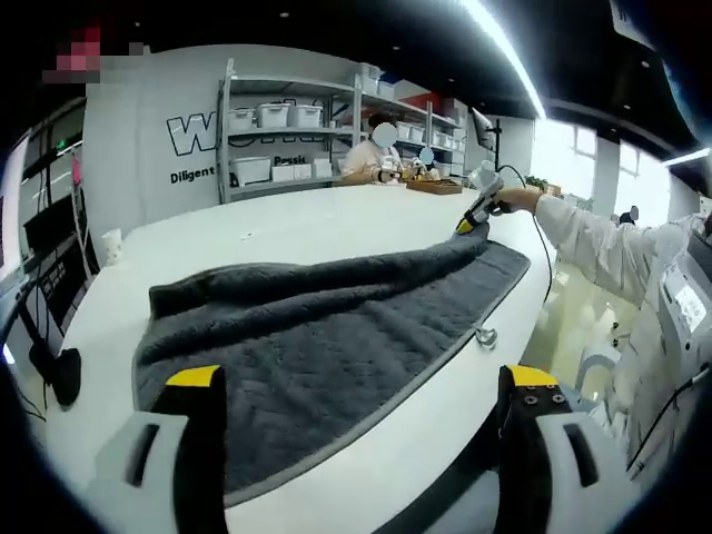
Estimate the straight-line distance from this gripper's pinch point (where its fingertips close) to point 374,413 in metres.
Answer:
0.079

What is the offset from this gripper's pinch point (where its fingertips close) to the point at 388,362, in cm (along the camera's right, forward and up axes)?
(3.0, 8.8, -4.1)

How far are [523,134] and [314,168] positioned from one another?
5213 mm

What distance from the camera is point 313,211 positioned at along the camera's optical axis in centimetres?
77.6

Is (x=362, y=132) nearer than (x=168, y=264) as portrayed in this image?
No

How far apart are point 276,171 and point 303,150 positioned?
0.774m

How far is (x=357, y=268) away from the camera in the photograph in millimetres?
306

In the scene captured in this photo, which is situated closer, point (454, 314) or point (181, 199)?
point (454, 314)

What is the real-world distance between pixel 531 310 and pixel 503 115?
6508 mm

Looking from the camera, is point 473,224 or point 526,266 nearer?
point 526,266

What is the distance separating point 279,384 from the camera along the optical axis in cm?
17.7

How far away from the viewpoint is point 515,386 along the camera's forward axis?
0.251ft

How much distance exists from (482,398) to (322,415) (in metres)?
0.143

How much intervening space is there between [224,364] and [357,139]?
2789 millimetres

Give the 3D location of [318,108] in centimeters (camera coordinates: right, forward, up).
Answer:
(-44.6, 206.0, 168.9)

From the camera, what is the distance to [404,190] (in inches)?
52.68

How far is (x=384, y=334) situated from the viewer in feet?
0.808

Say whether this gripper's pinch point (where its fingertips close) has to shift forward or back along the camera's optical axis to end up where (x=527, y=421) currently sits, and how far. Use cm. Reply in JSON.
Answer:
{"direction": "back", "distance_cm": 6.9}

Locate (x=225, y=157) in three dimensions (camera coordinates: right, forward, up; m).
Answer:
(-1.203, 1.670, 0.976)

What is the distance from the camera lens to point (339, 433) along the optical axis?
5.63 inches

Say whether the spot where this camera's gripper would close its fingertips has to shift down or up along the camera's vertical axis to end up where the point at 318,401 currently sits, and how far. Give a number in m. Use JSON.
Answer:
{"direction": "down", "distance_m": 0.058}

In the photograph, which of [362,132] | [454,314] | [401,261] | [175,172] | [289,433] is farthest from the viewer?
[362,132]

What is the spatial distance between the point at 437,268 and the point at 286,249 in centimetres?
29.9

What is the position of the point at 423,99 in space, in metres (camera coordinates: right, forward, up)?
(1.279, 3.781, 3.423)

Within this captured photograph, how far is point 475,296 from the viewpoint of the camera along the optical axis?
1.040 feet

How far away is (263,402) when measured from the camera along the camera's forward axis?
158 mm

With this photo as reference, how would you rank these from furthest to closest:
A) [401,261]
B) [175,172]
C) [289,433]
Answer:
1. [175,172]
2. [401,261]
3. [289,433]
